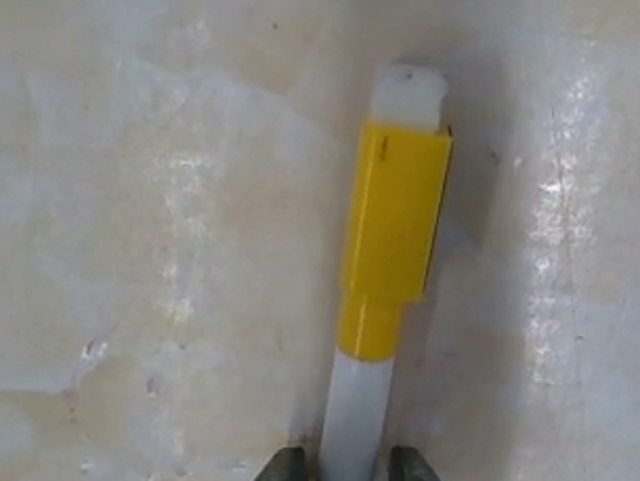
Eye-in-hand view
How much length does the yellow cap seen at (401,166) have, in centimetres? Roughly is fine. 3
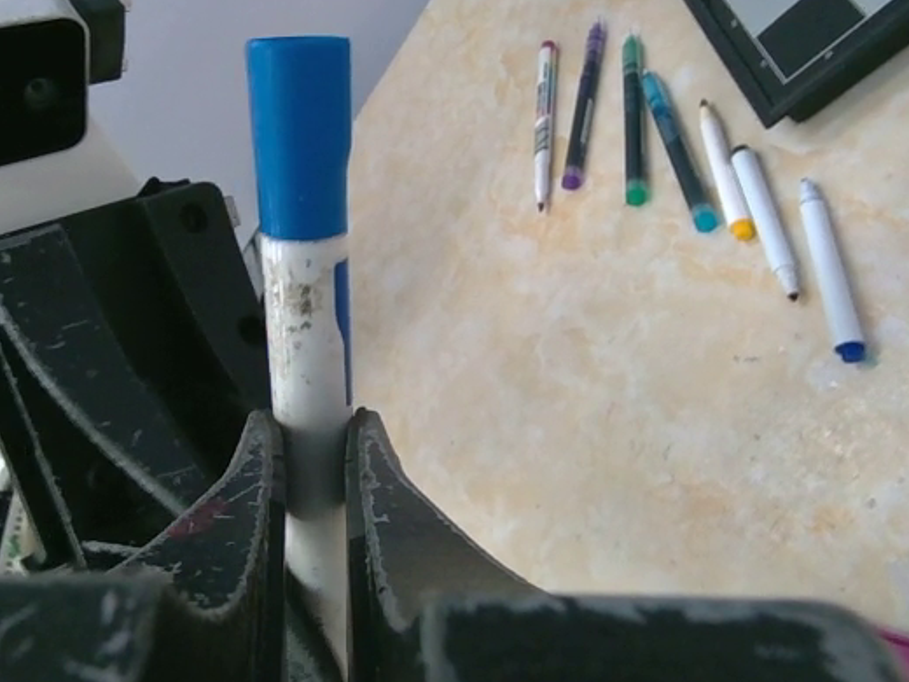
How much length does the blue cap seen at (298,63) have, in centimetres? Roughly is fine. 3
